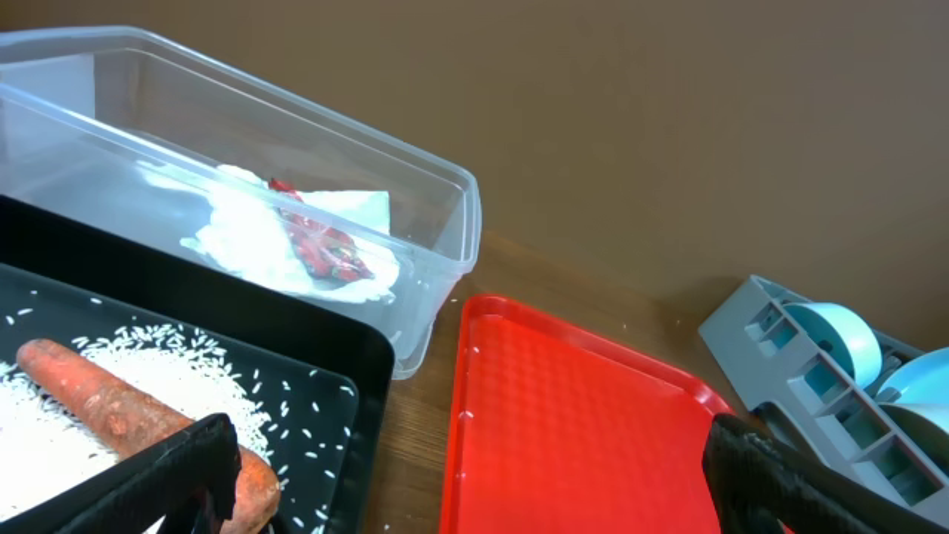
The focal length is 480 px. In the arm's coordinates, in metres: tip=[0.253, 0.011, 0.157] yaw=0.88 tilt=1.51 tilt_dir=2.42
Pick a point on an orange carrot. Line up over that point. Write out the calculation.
Orange carrot: at (129, 420)
Where the gripper would land: below the picture
Offset right in the picture ≈ -0.102 m
Offset up in the picture ≈ 0.084 m
Picture right, in the arm's axes = (cos(yaw), sin(yaw)) = (cos(0.88), sin(0.88)) = (0.637, 0.771)
Picture up, in the arm's axes = (-sin(yaw), cos(yaw)) = (-0.771, 0.637)
Move = offset right * picture right + offset up * picture up = -0.102 * (0.637, 0.771) + 0.084 * (-0.771, 0.637) = (-0.130, -0.025) m
Goal = tip + move = (0.253, 0.011) + (-0.130, -0.025) = (0.123, -0.014) m
Distance to move = sqrt((-0.130)^2 + (-0.025)^2) = 0.132 m
Lined up before the move (within 0.02 m)? 0.132 >= 0.02, so no
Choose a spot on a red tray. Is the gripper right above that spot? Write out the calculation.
Red tray: at (582, 420)
Where the gripper would land: below the picture
Offset right in the picture ≈ 0.174 m
Offset up in the picture ≈ 0.211 m
Picture right, in the arm's axes = (cos(yaw), sin(yaw)) = (cos(0.88), sin(0.88)) = (0.637, 0.771)
Picture up, in the arm's axes = (-sin(yaw), cos(yaw)) = (-0.771, 0.637)
Move = offset right * picture right + offset up * picture up = 0.174 * (0.637, 0.771) + 0.211 * (-0.771, 0.637) = (-0.052, 0.269) m
Goal = tip + move = (0.253, 0.011) + (-0.052, 0.269) = (0.201, 0.280) m
Distance to move = sqrt((-0.052)^2 + 0.269^2) = 0.274 m
Lined up (within 0.02 m)? 0.274 >= 0.02, so no
